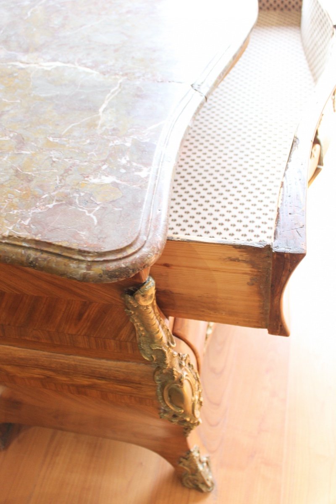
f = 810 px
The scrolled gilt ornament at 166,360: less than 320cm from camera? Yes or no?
yes
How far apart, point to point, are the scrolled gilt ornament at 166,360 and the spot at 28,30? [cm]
80cm
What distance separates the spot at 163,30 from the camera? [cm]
171cm
